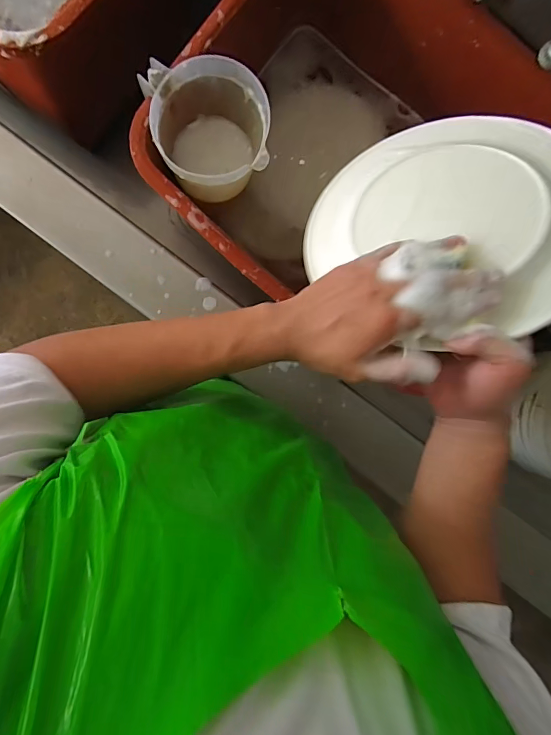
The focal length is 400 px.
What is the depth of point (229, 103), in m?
0.50
